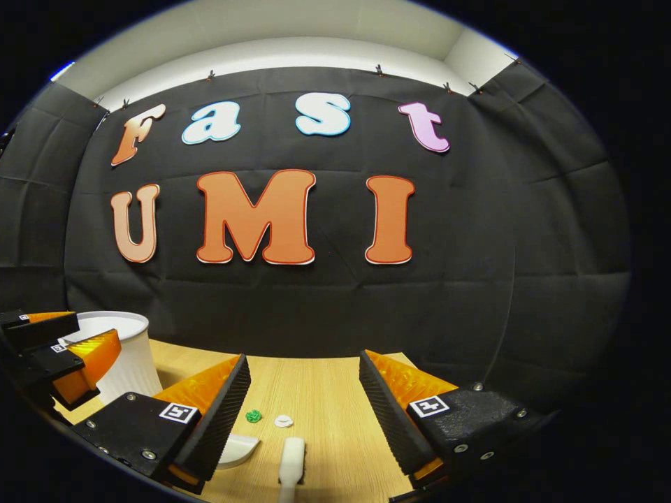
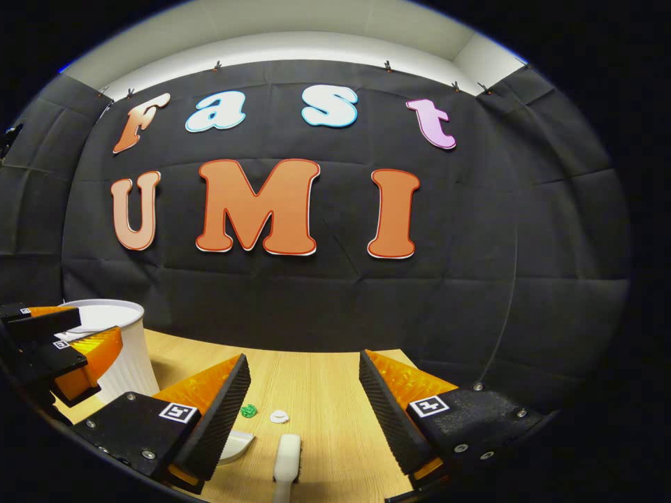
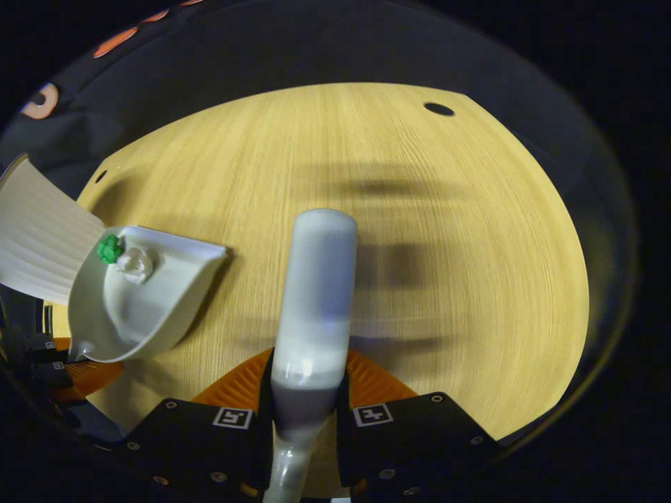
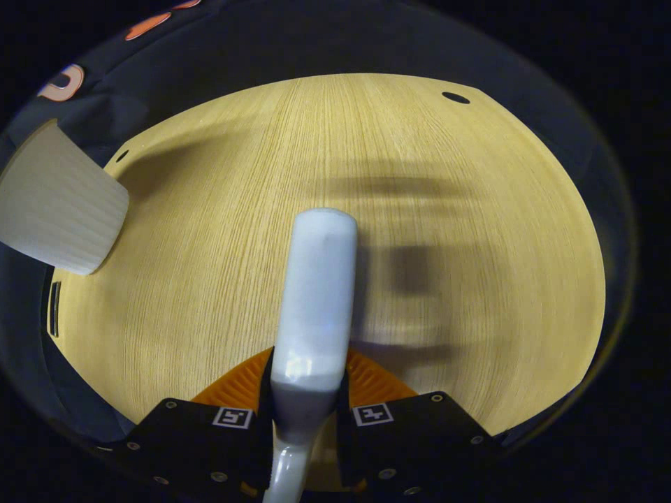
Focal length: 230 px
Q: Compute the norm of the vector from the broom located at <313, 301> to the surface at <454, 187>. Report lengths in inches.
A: 6.9 inches
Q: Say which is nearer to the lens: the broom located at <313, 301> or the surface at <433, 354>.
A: the broom located at <313, 301>
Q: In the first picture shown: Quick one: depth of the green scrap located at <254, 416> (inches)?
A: 12.3 inches
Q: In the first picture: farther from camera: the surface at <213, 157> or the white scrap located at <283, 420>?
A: the surface at <213, 157>
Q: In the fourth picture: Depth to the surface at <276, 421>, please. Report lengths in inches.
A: 3.4 inches
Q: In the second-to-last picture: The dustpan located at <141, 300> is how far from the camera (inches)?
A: 6.9 inches
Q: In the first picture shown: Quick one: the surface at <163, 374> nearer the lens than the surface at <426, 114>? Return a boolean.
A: true
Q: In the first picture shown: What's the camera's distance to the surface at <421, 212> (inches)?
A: 23.3 inches
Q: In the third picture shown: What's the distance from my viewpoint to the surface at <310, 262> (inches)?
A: 4.3 inches
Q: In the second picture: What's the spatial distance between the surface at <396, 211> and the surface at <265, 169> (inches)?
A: 13.9 inches
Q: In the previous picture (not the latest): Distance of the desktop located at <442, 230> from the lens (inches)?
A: 7.2 inches
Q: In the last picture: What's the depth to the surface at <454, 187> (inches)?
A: 7.2 inches
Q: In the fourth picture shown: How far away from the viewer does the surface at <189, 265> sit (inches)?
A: 6.8 inches
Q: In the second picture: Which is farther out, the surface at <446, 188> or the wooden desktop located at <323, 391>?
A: the surface at <446, 188>
